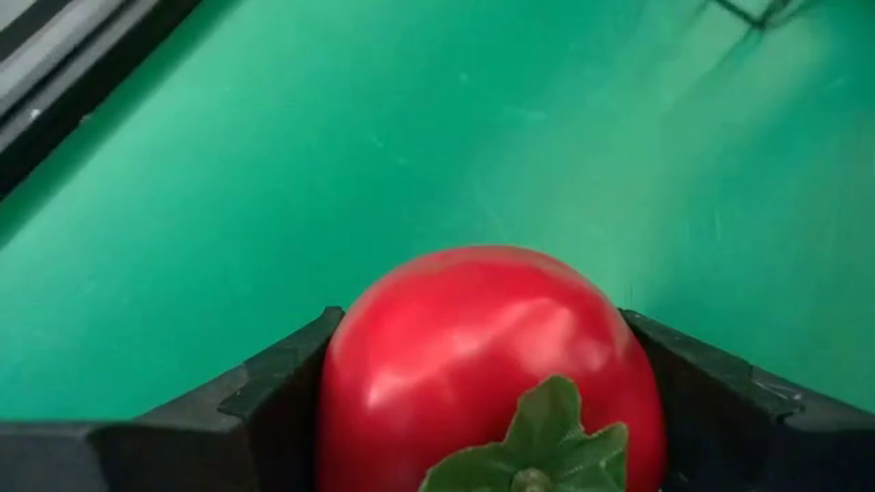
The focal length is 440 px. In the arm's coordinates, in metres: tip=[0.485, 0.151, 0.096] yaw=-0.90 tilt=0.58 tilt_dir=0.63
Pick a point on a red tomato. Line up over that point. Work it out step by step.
Red tomato: at (484, 320)
Spot straight below the gripper: (482, 328)
Gap right in the image ≈ -0.004 m
Gap up in the image ≈ 0.000 m
Image right, in the arm's axes = (cos(yaw), sin(yaw)) = (cos(-0.90), sin(-0.90)) = (0.622, -0.783)
Image up, in the arm's axes = (-sin(yaw), cos(yaw)) = (0.783, 0.622)
Move = gap right * image right + gap up * image up = -0.004 * (0.622, -0.783) + 0.000 * (0.783, 0.622) = (-0.002, 0.003) m
Goal = tip + move = (0.485, 0.151) + (-0.002, 0.003) = (0.483, 0.154) m
Length of the move = sqrt((-0.002)^2 + 0.003^2) = 0.004 m
Lined up to begin with (within 0.02 m)? 0.004 < 0.02, so yes
